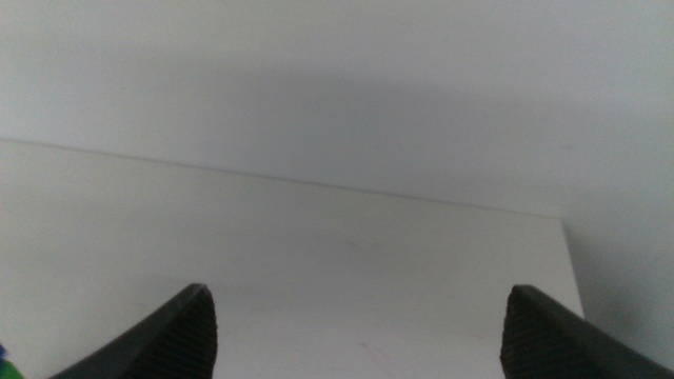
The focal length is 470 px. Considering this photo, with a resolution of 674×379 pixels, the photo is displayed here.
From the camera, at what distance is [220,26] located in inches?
20.76

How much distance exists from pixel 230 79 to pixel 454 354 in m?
0.390

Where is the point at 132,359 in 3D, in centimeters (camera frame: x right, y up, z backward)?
(-3.3, -2.8, -8.1)

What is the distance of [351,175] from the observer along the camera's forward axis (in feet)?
2.046

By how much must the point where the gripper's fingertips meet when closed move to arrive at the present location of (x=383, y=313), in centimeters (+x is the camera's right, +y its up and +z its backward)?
(4.9, -9.5, -38.2)

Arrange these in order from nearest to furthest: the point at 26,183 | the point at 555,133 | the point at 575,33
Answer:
the point at 575,33, the point at 555,133, the point at 26,183

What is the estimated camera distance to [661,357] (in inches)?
23.69

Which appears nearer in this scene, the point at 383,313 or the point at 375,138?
the point at 383,313

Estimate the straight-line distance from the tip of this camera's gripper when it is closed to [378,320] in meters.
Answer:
0.391

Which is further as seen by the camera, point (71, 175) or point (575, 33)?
point (71, 175)

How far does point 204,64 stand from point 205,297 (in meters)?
0.494

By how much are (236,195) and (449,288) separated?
29.5 cm

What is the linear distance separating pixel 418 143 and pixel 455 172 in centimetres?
6.2

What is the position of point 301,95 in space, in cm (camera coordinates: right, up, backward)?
(-3.3, 11.4, -56.2)

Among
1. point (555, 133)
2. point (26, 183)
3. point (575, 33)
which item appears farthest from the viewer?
point (26, 183)

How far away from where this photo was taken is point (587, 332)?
0.302ft

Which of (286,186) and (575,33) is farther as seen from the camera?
(286,186)

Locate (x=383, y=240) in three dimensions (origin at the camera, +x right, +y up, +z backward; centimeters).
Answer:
(6.6, -5.9, -58.0)

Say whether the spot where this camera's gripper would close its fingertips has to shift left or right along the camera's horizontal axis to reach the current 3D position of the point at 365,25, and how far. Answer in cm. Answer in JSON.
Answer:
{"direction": "right", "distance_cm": 3.1}

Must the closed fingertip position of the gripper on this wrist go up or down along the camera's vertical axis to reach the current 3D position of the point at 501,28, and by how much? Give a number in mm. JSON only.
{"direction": "up", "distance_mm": 197}

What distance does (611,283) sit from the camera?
26.81 inches

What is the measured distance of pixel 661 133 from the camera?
0.524 meters

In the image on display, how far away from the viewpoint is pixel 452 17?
1.592 ft

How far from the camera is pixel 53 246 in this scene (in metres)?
0.553

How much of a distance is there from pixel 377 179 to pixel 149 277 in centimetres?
29.9

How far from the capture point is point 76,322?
0.478m

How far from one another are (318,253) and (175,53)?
0.287m
